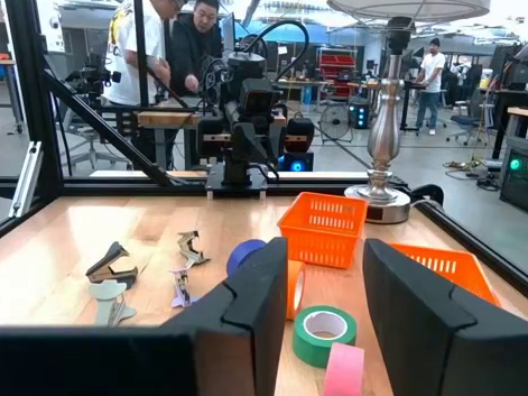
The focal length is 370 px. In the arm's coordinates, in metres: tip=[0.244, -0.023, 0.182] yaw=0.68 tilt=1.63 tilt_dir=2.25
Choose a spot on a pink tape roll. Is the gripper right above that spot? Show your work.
Pink tape roll: pixel (345, 366)
Going straight down, the gripper lands: below the picture
Error right in the picture ~ 0.029 m
Error up in the picture ~ 0.113 m
Picture right, in the arm's axes = (cos(yaw), sin(yaw)) = (cos(0.68), sin(0.68)) = (0.778, 0.629)
Picture up, in the arm's axes = (-sin(yaw), cos(yaw)) = (-0.629, 0.778)
Move = error right * picture right + error up * picture up = 0.029 * (0.778, 0.629) + 0.113 * (-0.629, 0.778) = (-0.049, 0.106) m
New position = tip + move = (0.244, -0.023) + (-0.049, 0.106) = (0.195, 0.083) m
Distance to move = sqrt((-0.049)**2 + 0.106**2) = 0.117 m
Lined up (within 0.02 m)? 0.117 >= 0.02, so no
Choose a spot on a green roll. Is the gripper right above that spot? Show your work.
Green roll: pixel (323, 321)
Going straight down, the gripper lands: below the picture
Error right in the picture ~ 0.023 m
Error up in the picture ~ 0.214 m
Picture right, in the arm's axes = (cos(yaw), sin(yaw)) = (cos(0.68), sin(0.68)) = (0.778, 0.629)
Picture up, in the arm's axes = (-sin(yaw), cos(yaw)) = (-0.629, 0.778)
Move = error right * picture right + error up * picture up = 0.023 * (0.778, 0.629) + 0.214 * (-0.629, 0.778) = (-0.117, 0.181) m
New position = tip + move = (0.244, -0.023) + (-0.117, 0.181) = (0.127, 0.158) m
Distance to move = sqrt((-0.117)**2 + 0.181**2) = 0.216 m
Lined up (within 0.02 m)? 0.216 >= 0.02, so no
